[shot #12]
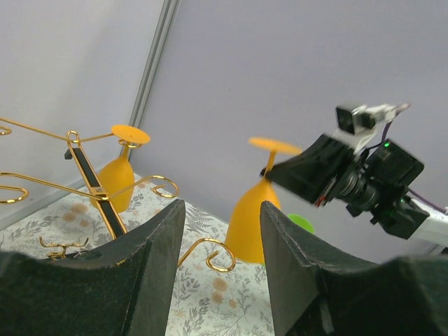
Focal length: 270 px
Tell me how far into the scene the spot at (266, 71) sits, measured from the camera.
Approximately 772 mm.
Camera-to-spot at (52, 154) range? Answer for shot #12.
Approximately 634 mm.
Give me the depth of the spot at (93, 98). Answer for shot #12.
Approximately 679 mm.
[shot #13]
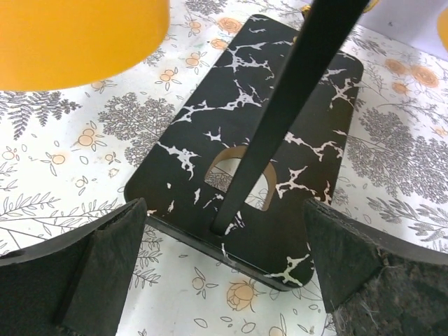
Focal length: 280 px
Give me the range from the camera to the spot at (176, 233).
Approximately 180 mm.
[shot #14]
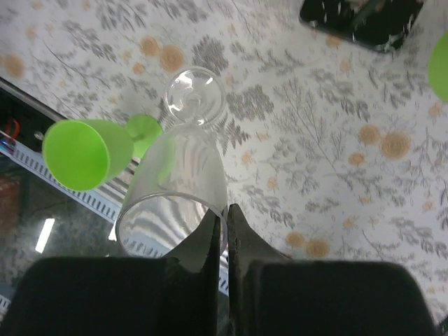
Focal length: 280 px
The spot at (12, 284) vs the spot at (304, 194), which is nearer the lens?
The spot at (304, 194).
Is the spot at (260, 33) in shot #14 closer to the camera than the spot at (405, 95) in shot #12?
Yes.
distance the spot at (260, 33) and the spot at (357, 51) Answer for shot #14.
Approximately 139 mm.
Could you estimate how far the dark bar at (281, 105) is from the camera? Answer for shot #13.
Approximately 79 mm.
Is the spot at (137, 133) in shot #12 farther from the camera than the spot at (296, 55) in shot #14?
Yes.
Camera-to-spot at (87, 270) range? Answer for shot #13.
Approximately 88 mm.
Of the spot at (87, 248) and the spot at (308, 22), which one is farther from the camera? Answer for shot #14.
The spot at (87, 248).
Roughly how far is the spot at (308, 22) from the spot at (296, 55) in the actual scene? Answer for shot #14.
Approximately 44 mm.
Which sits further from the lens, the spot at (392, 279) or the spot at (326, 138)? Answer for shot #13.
The spot at (326, 138).
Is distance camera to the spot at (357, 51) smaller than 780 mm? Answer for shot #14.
Yes.
